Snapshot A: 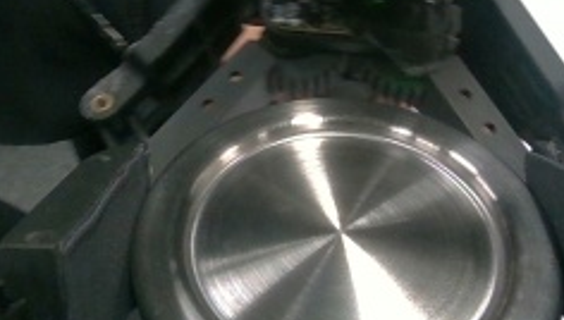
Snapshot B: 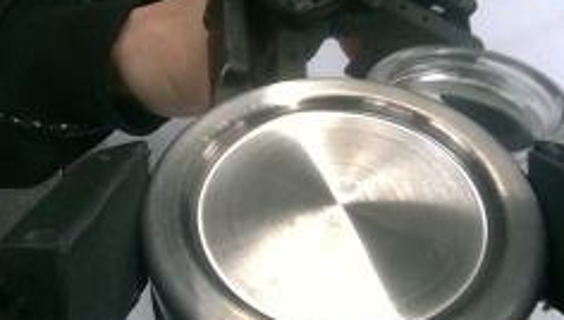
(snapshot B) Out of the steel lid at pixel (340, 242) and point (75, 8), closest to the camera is the steel lid at pixel (340, 242).
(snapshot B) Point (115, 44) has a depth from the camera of 243 millimeters.
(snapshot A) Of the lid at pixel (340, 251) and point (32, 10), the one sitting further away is point (32, 10).
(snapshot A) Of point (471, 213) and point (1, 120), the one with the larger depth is point (1, 120).
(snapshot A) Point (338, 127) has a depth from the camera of 92 millimeters.
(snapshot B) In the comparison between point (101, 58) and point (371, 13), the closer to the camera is point (371, 13).
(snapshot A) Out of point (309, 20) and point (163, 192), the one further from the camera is point (309, 20).
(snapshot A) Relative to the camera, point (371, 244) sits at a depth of 80 millimeters.
